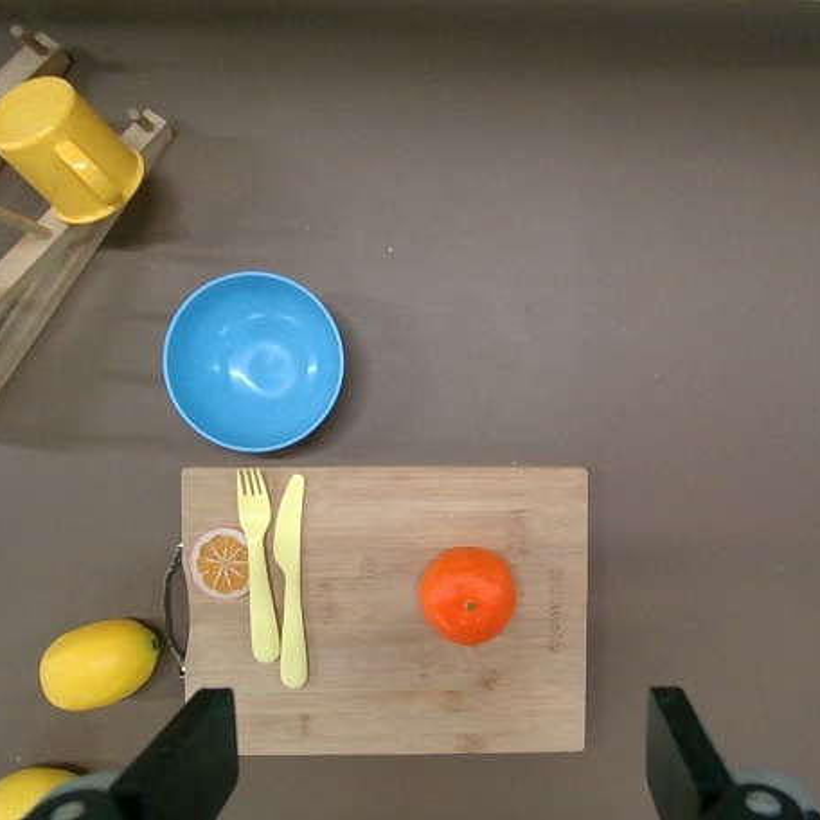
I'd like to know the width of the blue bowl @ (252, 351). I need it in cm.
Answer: Just about 13.4 centimeters.
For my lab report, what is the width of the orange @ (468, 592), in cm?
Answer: Just about 7.3 centimeters.
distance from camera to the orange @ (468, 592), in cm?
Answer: Around 51.5 centimeters.
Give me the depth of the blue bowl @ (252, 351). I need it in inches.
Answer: 22.2 inches from the camera.
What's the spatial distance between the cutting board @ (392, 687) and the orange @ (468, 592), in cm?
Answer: The distance is about 12.7 centimeters.
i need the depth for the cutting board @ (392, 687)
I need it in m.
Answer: Around 0.575 meters.
